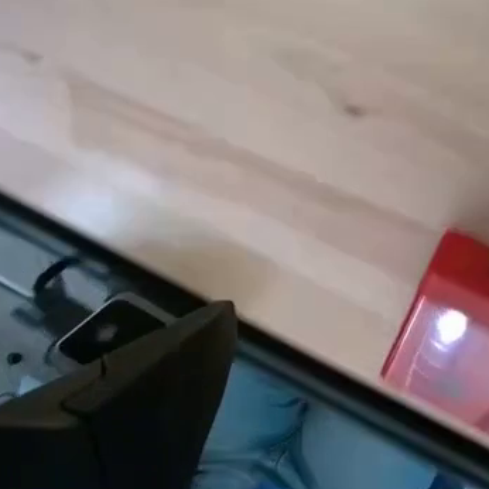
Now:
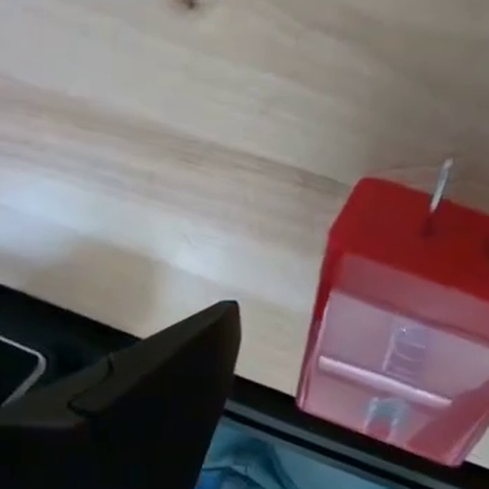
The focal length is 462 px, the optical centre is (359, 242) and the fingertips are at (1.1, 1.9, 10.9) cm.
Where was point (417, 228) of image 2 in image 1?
[484, 267]
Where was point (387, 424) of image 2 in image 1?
[449, 395]
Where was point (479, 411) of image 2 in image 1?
out of view
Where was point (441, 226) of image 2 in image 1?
out of view
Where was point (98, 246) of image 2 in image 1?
[237, 249]
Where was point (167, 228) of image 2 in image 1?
[295, 244]
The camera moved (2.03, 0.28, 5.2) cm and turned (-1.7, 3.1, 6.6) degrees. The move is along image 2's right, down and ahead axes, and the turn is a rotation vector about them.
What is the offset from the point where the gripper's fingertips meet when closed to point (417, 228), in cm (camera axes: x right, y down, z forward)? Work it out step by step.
Match in image 1: (484, 267)
Lens distortion: small
Corrected for the turn = (484, 267) rotated by (1.7, -3.1, -6.6) degrees = (459, 240)
Disparity in x = 459 − 417 = 42 px
Pixels from centre = 459 − 359 = 100 px
Depth = (focal length × move right − pixels from centre × move ahead) / disparity = (462 × 2.03 − 100 × 5.2) / 42 = (937.86 − 520) / 42 = 417.86 / 42 = 9.9 cm
Right of the camera = (x − centre x) × depth / focal length = (417 − 359) × 9.9 / 462 = 1.2 cm
Down from the camera = (y − centre y) × depth / focal length = (228 − 242) × 9.9 / 462 = -0.3 cm
From the fingertips = (right, down, depth) − fingertips = (1.2, -0.3, 9.9) − (1.1, 1.9, 10.9) = (0.1, -2.2, -1.0) cm
Would the fingertips close on that exact spot? no
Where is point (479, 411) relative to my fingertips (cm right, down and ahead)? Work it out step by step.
Match in image 1: out of view, so can't triangulate
Depth ≈ 9.5 cm
Right of the camera = (x − centre x) × depth / focal length = (479 − 359) × 9.5 / 462 = 2.5 cm
Down from the camera = (y − centre y) × depth / focal length = (411 − 242) × 9.5 / 462 = 3.5 cm
From the fingertips = (right, down, depth) − fingertips = (2.5, 3.5, 9.5) − (1.1, 1.9, 10.9) = (1.4, 1.6, -1.4) cm
Would the fingertips close on that exact spot? maybe
